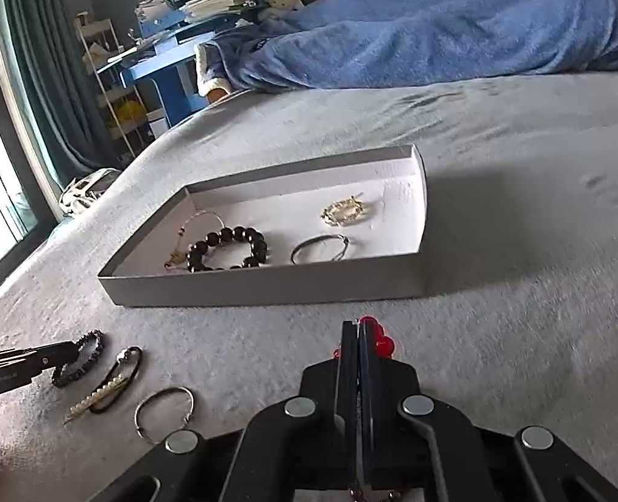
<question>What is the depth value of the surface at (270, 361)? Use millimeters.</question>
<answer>Its depth is about 233 mm.</answer>
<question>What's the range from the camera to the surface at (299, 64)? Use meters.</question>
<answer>That's 1.019 m.</answer>
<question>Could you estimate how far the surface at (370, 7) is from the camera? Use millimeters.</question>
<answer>Its depth is about 1031 mm.</answer>
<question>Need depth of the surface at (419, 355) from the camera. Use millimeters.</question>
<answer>It's roughly 204 mm from the lens.</answer>
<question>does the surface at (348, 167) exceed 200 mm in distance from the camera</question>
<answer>Yep</answer>
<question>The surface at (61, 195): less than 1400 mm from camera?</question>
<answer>Nope</answer>
